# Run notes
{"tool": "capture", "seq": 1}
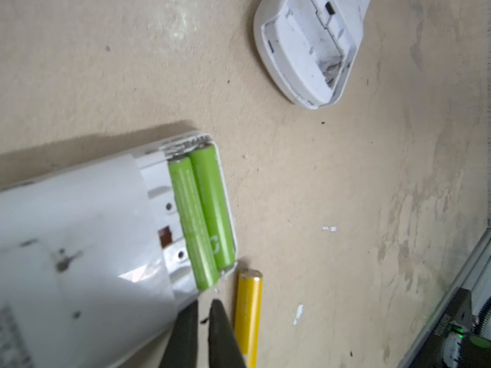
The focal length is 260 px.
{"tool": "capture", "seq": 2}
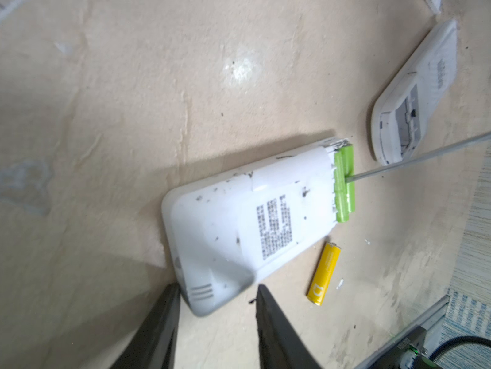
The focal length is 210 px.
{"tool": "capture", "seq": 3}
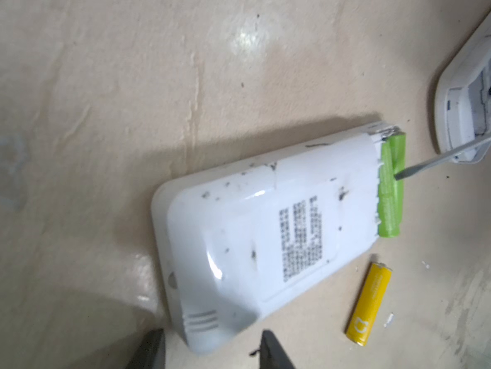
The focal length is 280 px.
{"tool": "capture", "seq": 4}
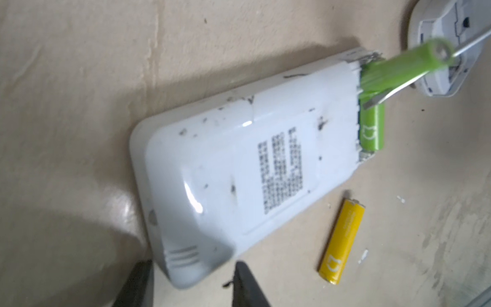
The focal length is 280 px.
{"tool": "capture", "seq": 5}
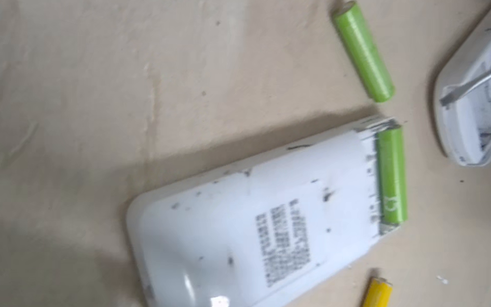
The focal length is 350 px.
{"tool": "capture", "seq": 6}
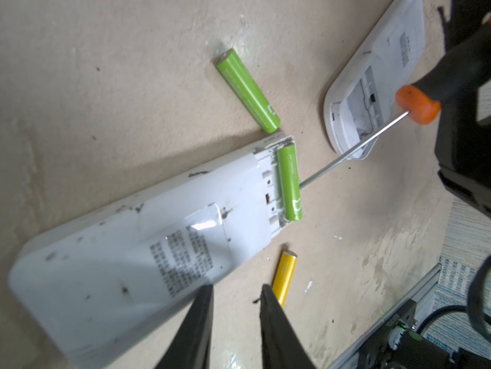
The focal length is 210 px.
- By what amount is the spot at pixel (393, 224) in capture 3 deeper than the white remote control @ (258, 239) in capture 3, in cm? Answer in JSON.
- {"answer_cm": 5.4}
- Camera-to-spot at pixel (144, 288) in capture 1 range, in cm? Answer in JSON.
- {"answer_cm": 6.9}
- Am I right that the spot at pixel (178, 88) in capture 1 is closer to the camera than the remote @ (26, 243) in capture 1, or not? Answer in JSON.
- {"answer": false}
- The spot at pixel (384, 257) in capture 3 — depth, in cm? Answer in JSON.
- {"answer_cm": 18.2}
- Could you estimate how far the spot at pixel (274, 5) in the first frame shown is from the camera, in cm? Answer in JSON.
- {"answer_cm": 10.5}
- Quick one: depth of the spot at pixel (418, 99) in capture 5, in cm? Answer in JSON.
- {"answer_cm": 18.9}
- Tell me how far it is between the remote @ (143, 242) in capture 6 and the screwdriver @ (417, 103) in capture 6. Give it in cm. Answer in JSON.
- {"answer_cm": 12.5}
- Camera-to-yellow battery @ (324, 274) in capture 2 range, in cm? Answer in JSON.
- {"answer_cm": 16.4}
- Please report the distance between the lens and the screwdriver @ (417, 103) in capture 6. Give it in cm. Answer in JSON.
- {"answer_cm": 9.3}
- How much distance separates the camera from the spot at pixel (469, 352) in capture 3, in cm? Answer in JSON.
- {"answer_cm": 32.5}
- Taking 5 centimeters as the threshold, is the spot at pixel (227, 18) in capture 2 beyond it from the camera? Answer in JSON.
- {"answer": true}
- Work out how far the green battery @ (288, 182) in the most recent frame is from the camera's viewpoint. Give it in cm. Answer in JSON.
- {"answer_cm": 11.4}
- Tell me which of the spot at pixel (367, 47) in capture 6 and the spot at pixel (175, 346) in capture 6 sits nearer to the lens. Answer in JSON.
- {"answer": "spot at pixel (175, 346) in capture 6"}
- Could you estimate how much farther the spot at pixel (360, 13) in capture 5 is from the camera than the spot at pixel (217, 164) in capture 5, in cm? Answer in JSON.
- {"answer_cm": 2.0}
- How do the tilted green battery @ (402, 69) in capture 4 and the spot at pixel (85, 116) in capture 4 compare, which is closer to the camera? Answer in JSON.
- {"answer": "spot at pixel (85, 116) in capture 4"}
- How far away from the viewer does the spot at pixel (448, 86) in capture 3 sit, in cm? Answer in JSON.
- {"answer_cm": 17.0}
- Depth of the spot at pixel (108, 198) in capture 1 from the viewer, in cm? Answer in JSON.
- {"answer_cm": 6.2}
